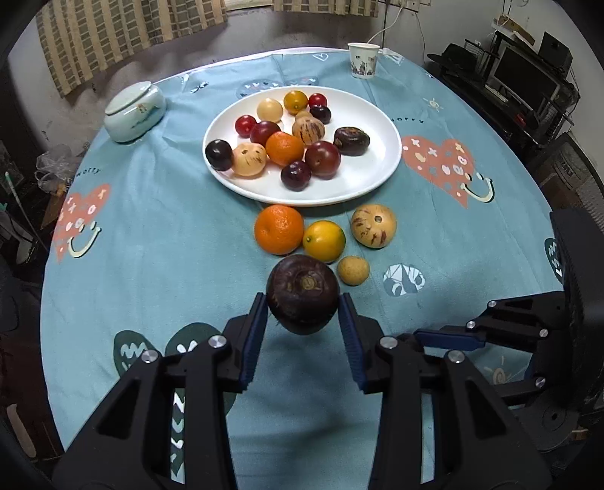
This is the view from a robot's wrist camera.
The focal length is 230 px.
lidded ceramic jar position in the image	(x=134, y=107)
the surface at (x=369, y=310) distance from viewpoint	0.196 meters
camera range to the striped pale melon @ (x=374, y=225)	0.206 meters
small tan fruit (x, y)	(x=353, y=270)
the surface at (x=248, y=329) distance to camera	0.088 meters
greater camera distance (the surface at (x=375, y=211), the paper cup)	The paper cup
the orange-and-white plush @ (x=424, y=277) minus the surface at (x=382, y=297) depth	Orange-and-white plush not found
